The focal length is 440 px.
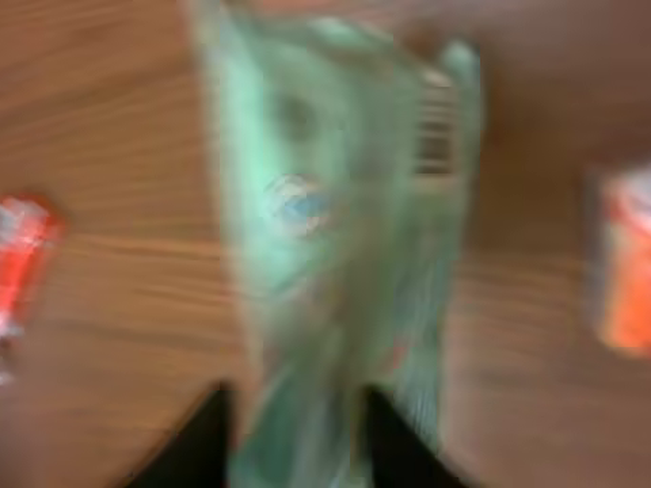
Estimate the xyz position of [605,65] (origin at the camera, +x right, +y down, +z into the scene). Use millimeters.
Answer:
(107, -69, 173)

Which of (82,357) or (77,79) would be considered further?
(82,357)

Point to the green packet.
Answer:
(334, 231)

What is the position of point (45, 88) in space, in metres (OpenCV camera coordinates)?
(-0.163, -0.090, 0.245)

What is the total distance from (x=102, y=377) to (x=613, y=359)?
0.34 meters

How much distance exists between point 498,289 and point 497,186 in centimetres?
5.3

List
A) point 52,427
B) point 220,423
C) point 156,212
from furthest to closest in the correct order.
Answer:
1. point 52,427
2. point 156,212
3. point 220,423

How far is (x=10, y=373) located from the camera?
1.230 feet

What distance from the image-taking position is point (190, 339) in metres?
0.29

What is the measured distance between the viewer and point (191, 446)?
0.06m

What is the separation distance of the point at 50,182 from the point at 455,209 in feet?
0.81

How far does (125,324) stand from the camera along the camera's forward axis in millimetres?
306

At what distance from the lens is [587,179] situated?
0.19 meters

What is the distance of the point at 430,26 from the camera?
183 millimetres

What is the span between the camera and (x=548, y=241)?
206mm

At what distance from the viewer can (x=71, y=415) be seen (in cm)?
37.5

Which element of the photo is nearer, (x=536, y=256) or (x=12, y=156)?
(x=536, y=256)

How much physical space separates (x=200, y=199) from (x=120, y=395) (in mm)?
197
